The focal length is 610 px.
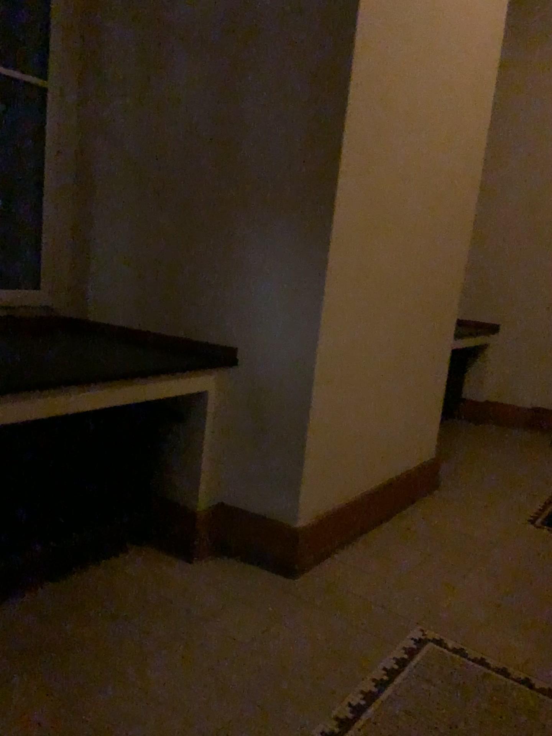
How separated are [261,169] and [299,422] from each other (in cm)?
109

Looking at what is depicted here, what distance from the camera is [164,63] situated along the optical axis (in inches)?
108

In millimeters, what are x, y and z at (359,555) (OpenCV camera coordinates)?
(402, 928, 2908)

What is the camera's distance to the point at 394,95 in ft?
8.87

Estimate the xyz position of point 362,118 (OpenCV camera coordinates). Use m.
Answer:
(0.36, -1.01, 2.55)

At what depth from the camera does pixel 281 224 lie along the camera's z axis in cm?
256

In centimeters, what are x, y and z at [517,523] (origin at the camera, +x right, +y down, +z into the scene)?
(139, 93, 349)

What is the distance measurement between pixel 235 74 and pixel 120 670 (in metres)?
2.31

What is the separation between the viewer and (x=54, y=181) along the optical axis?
2.96 meters

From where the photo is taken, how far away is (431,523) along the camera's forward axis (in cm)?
338

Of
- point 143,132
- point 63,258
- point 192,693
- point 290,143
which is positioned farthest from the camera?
point 63,258

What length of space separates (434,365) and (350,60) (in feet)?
6.19

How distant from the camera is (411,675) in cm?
210

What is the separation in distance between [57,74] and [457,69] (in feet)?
6.62

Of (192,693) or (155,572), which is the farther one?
(155,572)

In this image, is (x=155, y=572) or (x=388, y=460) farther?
(x=388, y=460)

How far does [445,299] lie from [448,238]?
371mm

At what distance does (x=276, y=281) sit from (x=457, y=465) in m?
2.51

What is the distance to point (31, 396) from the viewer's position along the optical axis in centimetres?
197

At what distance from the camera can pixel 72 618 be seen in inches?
85.9

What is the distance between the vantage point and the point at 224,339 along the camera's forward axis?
2.75 meters

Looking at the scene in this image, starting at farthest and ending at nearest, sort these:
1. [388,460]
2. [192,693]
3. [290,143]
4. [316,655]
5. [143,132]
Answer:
[388,460] > [143,132] > [290,143] > [316,655] > [192,693]
